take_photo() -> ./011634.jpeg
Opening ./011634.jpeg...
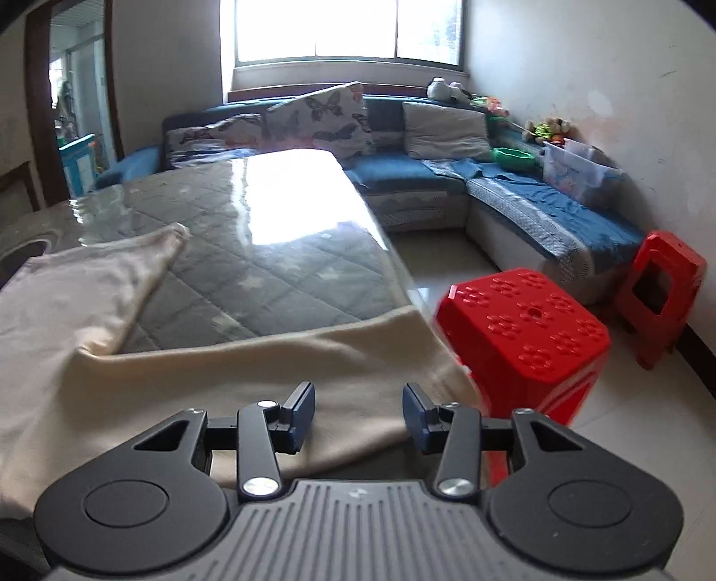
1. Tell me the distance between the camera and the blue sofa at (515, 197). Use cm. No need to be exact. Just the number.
135
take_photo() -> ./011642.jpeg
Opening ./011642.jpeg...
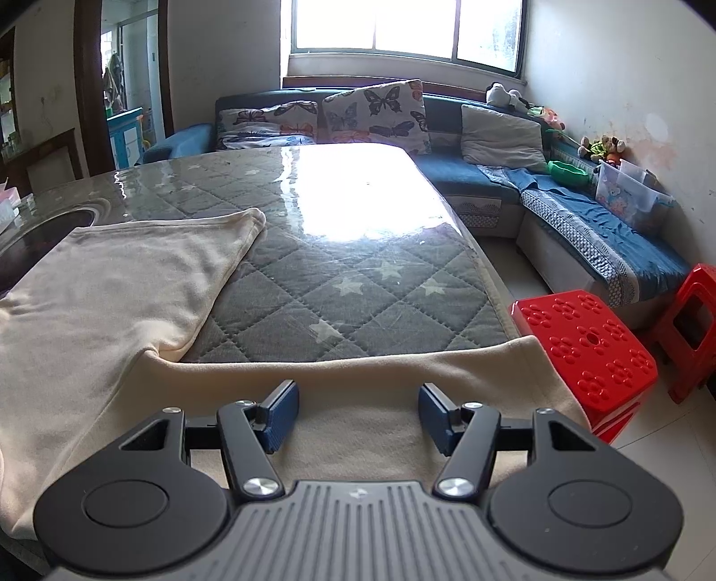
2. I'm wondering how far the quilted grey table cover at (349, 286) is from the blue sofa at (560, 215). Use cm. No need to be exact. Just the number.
140
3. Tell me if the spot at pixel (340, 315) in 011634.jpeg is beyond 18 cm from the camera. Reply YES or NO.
YES
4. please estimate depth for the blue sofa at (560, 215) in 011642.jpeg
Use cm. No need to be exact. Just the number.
124
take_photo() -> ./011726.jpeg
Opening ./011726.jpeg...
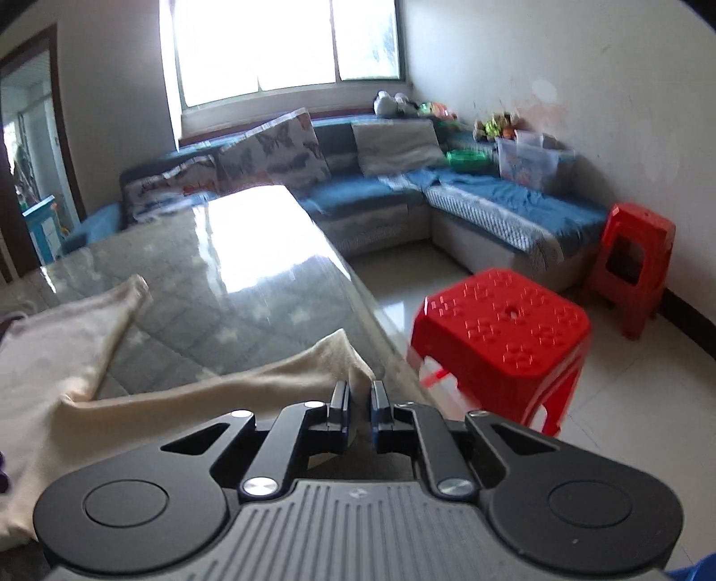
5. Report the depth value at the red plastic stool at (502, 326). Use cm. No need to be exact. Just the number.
54
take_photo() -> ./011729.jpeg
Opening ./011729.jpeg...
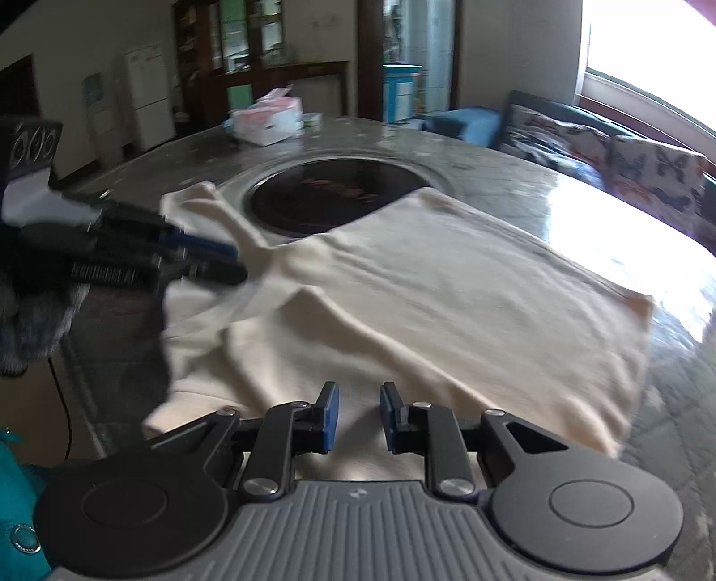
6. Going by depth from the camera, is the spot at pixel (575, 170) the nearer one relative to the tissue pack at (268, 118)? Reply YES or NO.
NO
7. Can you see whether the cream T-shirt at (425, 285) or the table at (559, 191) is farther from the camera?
table
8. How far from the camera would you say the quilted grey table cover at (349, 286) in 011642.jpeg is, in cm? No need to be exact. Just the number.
25
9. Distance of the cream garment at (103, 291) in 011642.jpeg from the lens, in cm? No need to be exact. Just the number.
22
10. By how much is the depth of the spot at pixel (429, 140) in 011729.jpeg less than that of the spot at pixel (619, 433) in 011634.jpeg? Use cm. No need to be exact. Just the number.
26
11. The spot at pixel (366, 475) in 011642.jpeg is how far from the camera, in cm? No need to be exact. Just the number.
14
